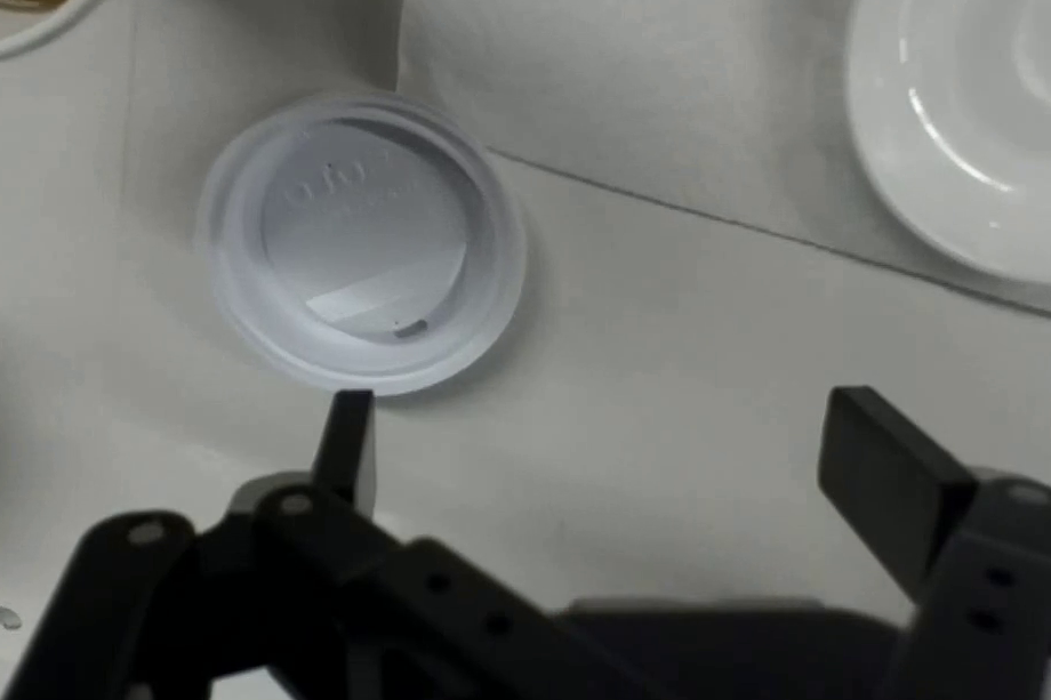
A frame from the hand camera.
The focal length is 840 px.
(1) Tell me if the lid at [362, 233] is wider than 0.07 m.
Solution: Yes
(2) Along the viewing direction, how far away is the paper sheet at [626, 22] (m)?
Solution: 0.215 m
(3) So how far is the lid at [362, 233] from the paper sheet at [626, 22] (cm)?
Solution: 9.7 cm
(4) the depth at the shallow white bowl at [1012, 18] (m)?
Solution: 0.196 m
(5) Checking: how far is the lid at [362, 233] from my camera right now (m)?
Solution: 0.256 m
